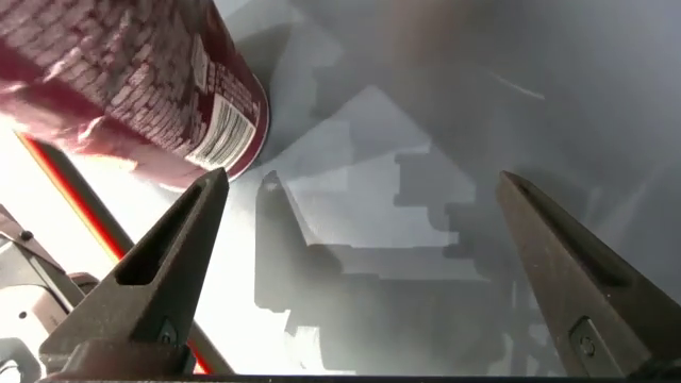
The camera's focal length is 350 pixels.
(1) which one is more distant point (x=537, y=261) or point (x=320, y=188)
A. point (x=537, y=261) B. point (x=320, y=188)
Solution: B
(2) need distance point (x=275, y=354) to point (x=320, y=188)
A. 160 mm B. 82 mm C. 21 mm D. 42 mm
Solution: B
(3) How far is point (x=389, y=40) from where the picture was taken?
A. 61 mm B. 105 mm C. 182 mm
Solution: C
(4) From the camera, how far is point (x=595, y=71)?
A. 332 mm B. 172 mm
Solution: B
(5) Point (x=79, y=214) is how far from the camera?
A. 366 mm B. 763 mm C. 1590 mm D. 176 mm
Solution: D
(6) For this image, determine the depth of point (x=111, y=85).
A. 76 mm B. 120 mm
Solution: A
(7) For this image, determine the depth of point (x=275, y=354).
A. 163 mm B. 344 mm
Solution: A
(8) how far is point (x=595, y=71) from point (x=79, y=214) in real life
A. 581 mm B. 271 mm
Solution: B
